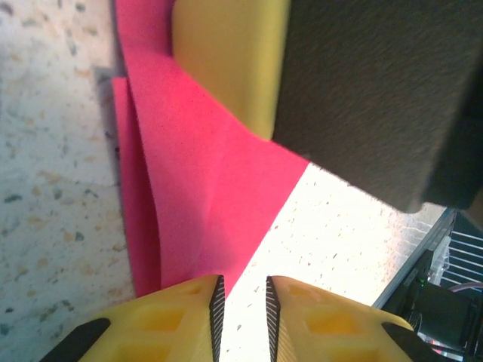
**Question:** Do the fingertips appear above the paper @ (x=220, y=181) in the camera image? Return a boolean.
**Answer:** False

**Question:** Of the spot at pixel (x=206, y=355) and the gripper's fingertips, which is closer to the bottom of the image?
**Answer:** The spot at pixel (x=206, y=355)

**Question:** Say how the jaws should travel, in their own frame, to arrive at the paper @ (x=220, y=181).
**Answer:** Left by 0.9 cm; up by 2.5 cm; forward by 2.5 cm

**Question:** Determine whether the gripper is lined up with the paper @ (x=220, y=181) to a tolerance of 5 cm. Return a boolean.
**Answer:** True

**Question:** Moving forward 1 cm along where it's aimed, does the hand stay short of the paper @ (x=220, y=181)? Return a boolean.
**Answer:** True

